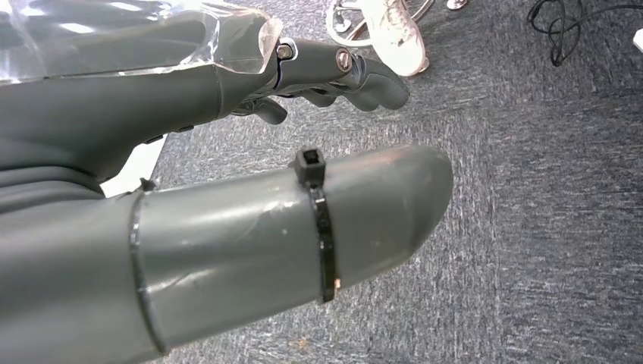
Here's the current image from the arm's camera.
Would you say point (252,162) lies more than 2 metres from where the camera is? no
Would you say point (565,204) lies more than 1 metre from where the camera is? no
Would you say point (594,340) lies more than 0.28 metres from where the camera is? yes
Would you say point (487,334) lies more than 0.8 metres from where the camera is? no
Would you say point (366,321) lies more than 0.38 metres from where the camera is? yes
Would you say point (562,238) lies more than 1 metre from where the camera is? no
